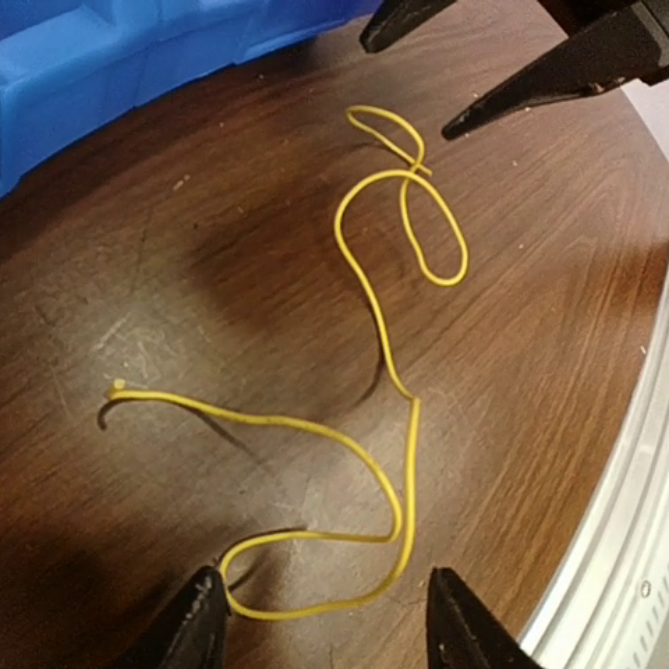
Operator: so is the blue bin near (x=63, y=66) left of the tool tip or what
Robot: yep
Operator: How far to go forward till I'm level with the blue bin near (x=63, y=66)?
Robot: about 3 cm
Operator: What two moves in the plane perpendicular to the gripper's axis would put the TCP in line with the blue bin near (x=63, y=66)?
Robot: left 5 cm and up 11 cm
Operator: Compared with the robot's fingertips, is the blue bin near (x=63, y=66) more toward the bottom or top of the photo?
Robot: top
